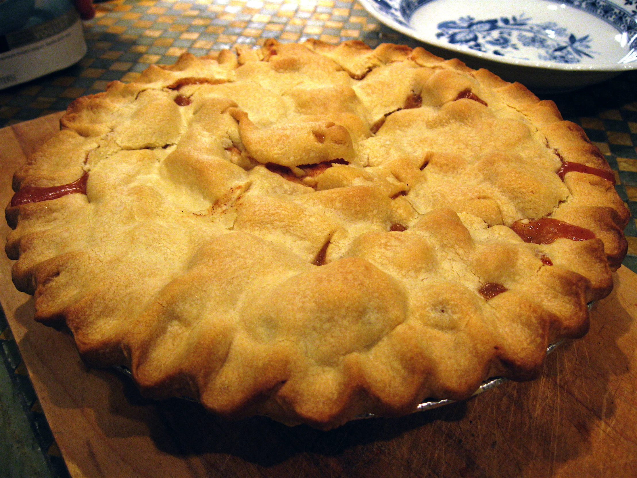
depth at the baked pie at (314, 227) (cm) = 24.1
